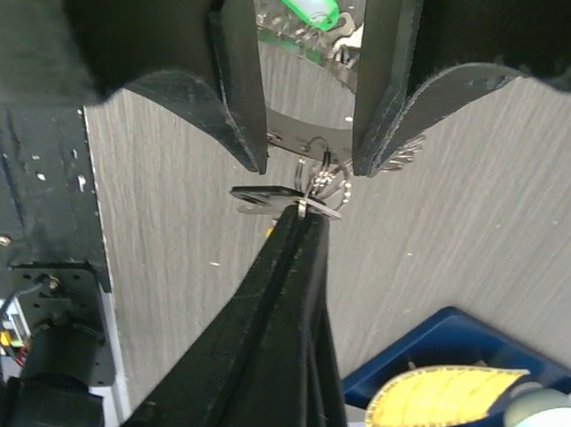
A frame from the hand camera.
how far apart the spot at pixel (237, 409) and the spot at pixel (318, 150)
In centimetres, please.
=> About 8.7 cm apart.
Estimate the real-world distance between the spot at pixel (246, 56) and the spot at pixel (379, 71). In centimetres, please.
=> 3.1 cm
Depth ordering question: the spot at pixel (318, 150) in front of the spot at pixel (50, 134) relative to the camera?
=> Yes.
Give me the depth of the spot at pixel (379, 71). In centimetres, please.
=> About 9.6 cm.
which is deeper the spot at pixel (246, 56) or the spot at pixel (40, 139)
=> The spot at pixel (40, 139), by depth.
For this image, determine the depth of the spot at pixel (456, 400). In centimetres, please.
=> Maybe 62.1 cm.
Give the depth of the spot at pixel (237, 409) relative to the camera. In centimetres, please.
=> Estimated at 9.6 cm.
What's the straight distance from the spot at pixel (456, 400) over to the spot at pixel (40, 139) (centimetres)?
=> Looks like 61.6 cm.
